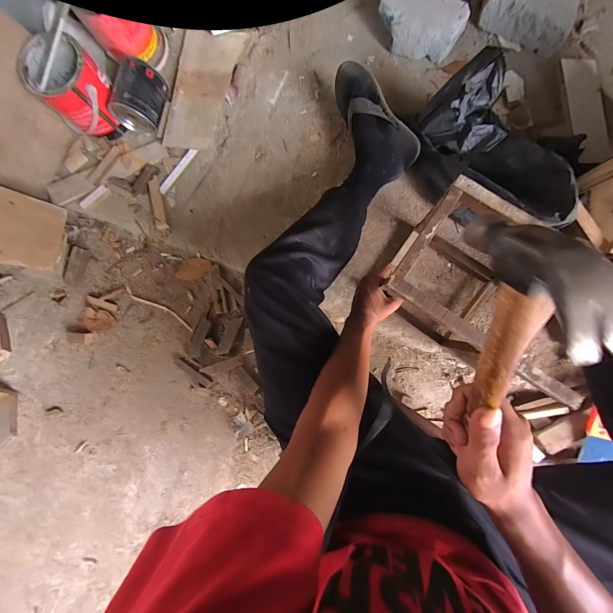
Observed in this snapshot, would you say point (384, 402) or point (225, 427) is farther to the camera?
point (225, 427)

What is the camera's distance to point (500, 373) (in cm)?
18.7

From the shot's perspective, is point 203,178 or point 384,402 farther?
point 203,178

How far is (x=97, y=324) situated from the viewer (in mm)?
753

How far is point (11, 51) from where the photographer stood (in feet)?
1.946

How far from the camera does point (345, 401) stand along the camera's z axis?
1.067ft

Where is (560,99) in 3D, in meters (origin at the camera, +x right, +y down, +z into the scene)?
(0.618, -0.504, 0.632)

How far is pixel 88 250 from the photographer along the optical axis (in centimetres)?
75.6

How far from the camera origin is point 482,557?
0.960 ft

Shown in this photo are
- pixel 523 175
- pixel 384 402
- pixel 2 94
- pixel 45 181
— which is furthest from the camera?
pixel 45 181

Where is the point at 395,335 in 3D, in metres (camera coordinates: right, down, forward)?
(0.233, 0.077, 0.682)

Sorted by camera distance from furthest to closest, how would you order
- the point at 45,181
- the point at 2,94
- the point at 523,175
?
the point at 45,181 → the point at 2,94 → the point at 523,175

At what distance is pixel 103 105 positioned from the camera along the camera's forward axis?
64.6 centimetres

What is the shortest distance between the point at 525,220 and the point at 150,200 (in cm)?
83.1

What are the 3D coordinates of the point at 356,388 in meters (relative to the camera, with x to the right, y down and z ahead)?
(0.068, 0.112, 0.355)

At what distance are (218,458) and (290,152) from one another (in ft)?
2.799

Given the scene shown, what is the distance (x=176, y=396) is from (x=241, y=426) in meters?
0.201

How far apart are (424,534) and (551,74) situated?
101.2cm

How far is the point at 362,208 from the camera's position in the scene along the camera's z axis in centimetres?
57.0

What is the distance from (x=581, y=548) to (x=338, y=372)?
0.389 metres

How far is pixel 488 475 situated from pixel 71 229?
1.067 meters

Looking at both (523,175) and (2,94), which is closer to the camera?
(523,175)

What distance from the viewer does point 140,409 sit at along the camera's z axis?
73.5 centimetres
